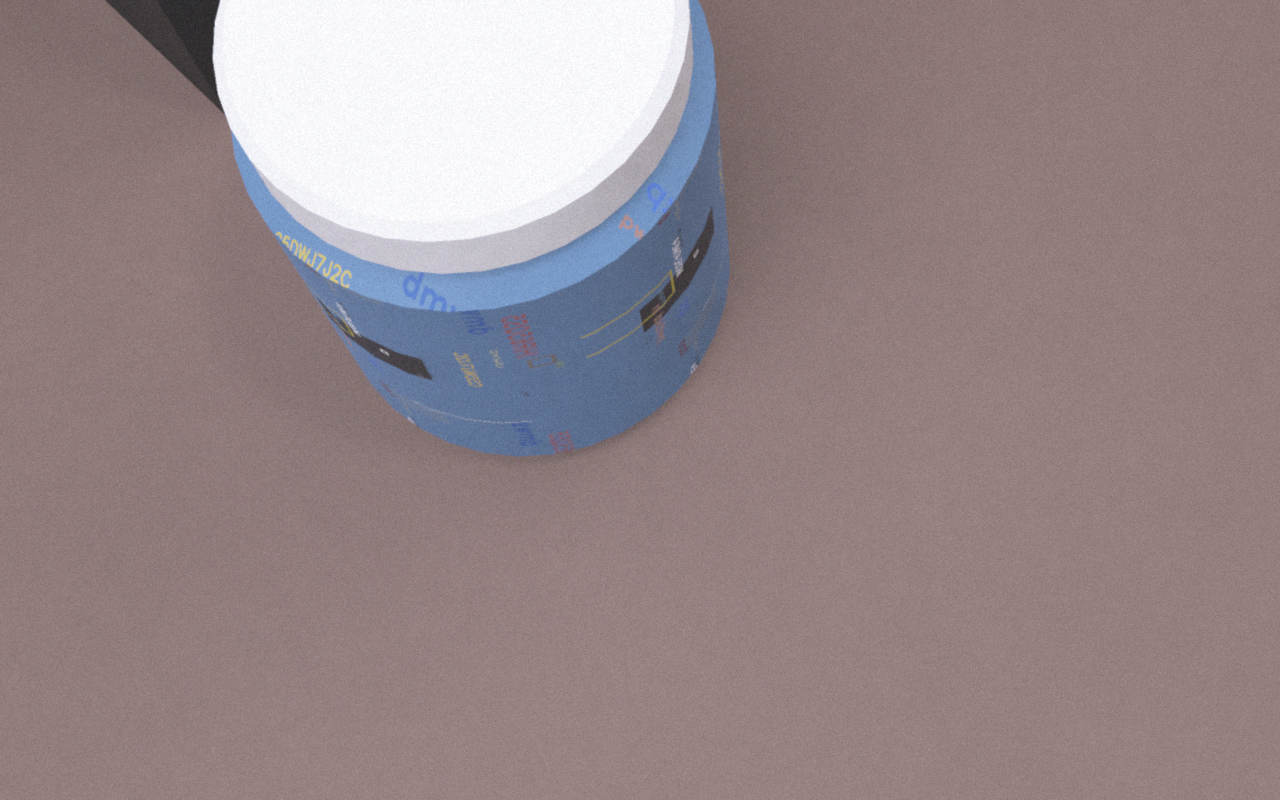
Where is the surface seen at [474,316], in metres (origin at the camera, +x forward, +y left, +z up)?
(0.259, 0.025, 0.012)

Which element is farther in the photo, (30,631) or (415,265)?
(30,631)

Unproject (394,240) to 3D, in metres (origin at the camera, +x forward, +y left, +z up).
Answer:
(0.242, 0.034, 0.022)

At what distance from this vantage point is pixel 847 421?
326mm

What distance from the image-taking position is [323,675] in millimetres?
317

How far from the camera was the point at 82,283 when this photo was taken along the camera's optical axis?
34.9cm

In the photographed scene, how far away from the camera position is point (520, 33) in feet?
0.816

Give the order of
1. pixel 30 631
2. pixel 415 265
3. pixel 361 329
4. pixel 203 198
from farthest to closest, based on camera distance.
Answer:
1. pixel 203 198
2. pixel 30 631
3. pixel 361 329
4. pixel 415 265

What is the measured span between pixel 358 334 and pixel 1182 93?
0.565ft

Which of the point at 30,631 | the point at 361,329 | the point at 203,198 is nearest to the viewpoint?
the point at 361,329

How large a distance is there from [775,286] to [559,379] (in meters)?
0.065

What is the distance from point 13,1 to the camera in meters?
0.373

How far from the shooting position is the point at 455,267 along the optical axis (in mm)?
249

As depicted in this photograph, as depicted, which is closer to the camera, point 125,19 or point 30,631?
point 30,631

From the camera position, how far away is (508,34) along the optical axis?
0.249 metres

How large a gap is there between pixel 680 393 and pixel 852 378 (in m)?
0.033

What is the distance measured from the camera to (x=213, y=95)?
0.351 metres

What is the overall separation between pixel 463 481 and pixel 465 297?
0.258ft

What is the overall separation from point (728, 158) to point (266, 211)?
11.3cm

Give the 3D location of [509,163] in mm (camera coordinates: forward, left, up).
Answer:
(242, 18, 33)

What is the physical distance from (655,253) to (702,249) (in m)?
0.023

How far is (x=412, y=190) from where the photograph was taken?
0.242m
